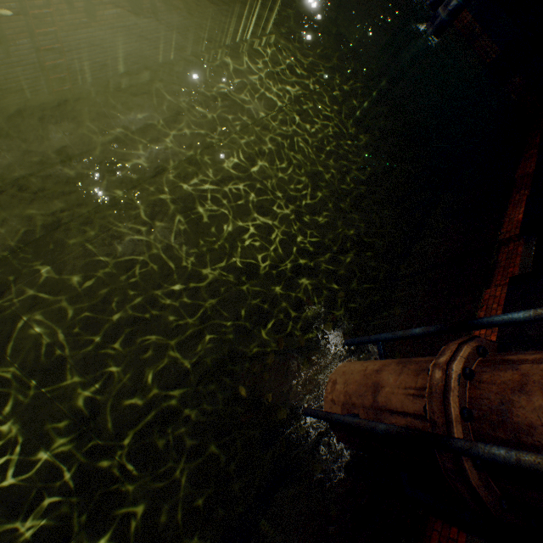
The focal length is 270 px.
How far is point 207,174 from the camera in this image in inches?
337

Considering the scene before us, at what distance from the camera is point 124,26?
20.8ft

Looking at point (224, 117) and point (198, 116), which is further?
point (224, 117)

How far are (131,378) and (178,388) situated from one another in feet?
3.41

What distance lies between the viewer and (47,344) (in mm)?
5566

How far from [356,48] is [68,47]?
12.9m

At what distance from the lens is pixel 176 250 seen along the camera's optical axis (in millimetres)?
7438

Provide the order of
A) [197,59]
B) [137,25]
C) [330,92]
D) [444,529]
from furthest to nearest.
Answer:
[330,92]
[197,59]
[137,25]
[444,529]

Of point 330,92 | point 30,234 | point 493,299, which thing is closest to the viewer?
point 493,299

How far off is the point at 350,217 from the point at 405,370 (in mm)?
8622

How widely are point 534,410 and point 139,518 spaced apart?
6.63 m

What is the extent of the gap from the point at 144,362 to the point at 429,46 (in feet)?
45.0

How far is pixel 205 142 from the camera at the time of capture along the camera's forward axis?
8.70 m

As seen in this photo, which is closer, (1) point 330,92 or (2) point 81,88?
(2) point 81,88

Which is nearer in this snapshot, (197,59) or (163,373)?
(163,373)

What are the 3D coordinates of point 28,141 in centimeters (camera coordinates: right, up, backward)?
(-547, 293, -611)

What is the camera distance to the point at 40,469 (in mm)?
5008

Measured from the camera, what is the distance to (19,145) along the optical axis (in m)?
6.02

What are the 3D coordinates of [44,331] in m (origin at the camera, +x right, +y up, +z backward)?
(-4.72, -1.24, -5.64)

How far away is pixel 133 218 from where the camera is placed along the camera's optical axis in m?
7.15

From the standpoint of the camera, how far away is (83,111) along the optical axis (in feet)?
22.2

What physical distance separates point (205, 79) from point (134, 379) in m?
9.32

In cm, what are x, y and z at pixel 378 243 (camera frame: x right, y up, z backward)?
(403, 107, -1020)
